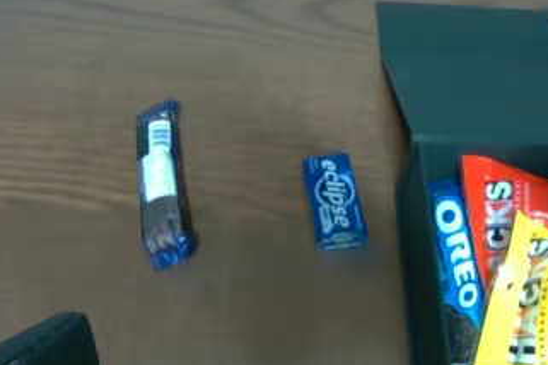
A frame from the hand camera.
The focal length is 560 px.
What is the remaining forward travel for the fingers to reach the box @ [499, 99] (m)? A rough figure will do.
0.37 m or so.
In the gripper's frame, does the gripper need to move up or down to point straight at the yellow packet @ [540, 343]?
Move down.
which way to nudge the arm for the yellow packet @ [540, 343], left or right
Right!
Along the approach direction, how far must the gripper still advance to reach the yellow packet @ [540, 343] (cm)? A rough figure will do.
Around 19 cm forward.
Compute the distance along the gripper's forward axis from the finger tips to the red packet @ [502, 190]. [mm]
Roughly 281 mm.
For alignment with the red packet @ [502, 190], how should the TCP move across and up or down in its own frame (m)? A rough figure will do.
It's 0.11 m to the right and 0.13 m down.
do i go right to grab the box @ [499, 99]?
Yes.
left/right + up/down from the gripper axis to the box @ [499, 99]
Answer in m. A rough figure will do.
To center the box @ [499, 99] on the tool axis, the gripper moves 0.13 m to the right and 0.10 m down.
